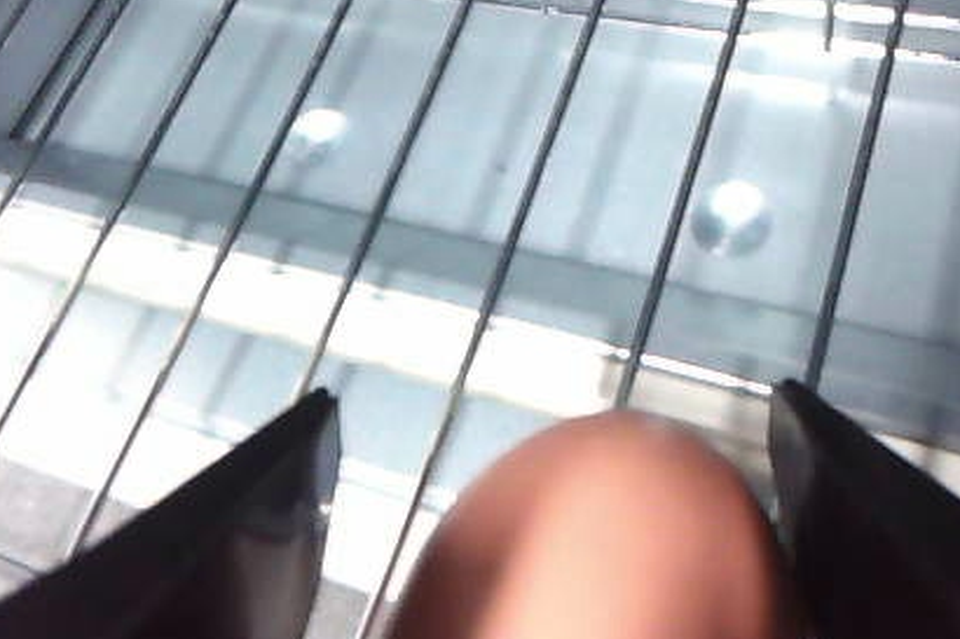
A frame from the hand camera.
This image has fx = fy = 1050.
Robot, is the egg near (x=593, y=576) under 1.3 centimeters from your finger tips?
No.
